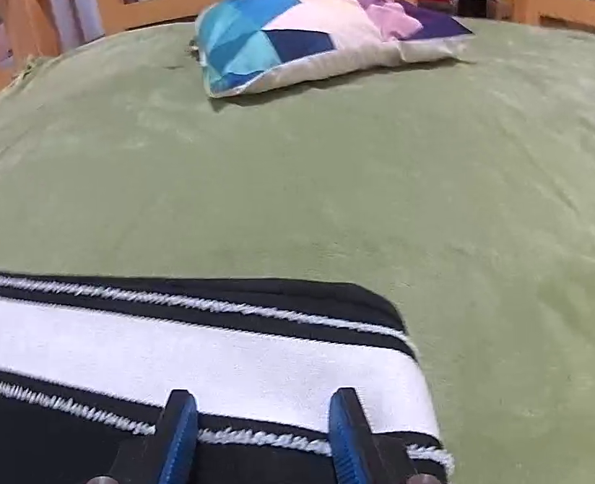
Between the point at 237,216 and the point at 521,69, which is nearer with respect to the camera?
the point at 237,216

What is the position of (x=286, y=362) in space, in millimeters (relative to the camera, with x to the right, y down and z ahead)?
(-3, 36, 131)

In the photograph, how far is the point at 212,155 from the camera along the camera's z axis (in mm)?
372

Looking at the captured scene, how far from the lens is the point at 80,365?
13.1 cm

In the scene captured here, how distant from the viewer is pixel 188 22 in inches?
35.49

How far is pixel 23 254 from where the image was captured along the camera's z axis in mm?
285

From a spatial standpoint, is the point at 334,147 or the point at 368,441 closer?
the point at 368,441

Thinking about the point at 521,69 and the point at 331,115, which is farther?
the point at 521,69

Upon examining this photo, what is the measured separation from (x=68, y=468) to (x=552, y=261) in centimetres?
26.2

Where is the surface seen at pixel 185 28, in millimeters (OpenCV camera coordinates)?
(-225, -453, 841)

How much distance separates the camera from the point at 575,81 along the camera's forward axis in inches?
20.49

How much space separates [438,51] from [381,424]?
1.773ft

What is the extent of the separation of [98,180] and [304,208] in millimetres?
194

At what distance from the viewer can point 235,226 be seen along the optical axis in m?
0.28

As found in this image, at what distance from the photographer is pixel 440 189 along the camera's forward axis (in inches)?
11.91

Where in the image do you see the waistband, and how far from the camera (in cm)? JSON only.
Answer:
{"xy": [113, 340], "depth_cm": 13.6}

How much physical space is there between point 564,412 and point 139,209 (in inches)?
11.66

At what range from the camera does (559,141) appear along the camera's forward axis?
0.36 meters
